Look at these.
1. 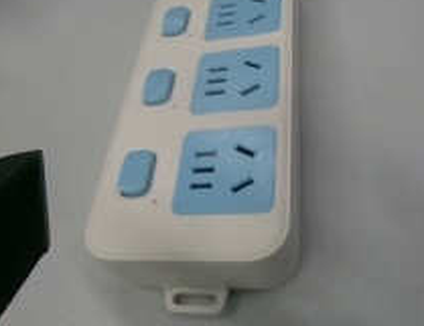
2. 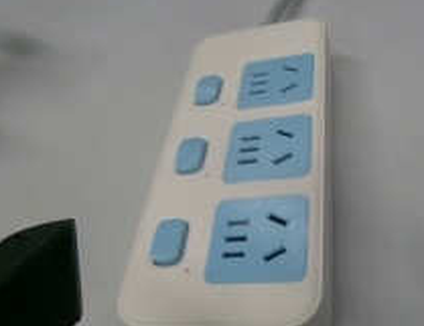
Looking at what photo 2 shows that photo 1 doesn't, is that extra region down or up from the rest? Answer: up
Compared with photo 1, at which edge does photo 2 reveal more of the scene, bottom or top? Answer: top
